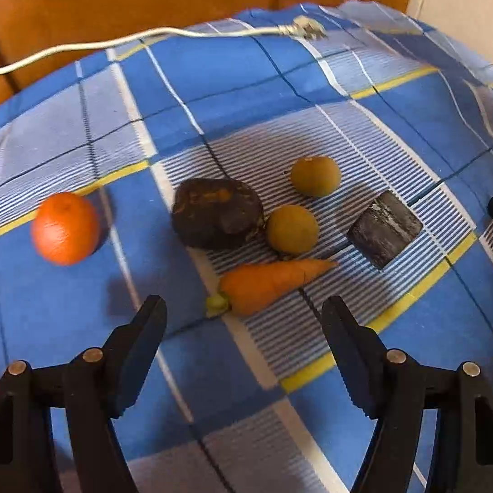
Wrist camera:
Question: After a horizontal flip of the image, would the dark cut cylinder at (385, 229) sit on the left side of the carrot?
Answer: yes

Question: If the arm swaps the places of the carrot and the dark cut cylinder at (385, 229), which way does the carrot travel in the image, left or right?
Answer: right

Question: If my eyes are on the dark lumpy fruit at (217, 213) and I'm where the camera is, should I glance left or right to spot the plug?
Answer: right

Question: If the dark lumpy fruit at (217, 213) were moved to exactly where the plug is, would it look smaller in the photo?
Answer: yes

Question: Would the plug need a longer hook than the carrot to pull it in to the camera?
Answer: yes

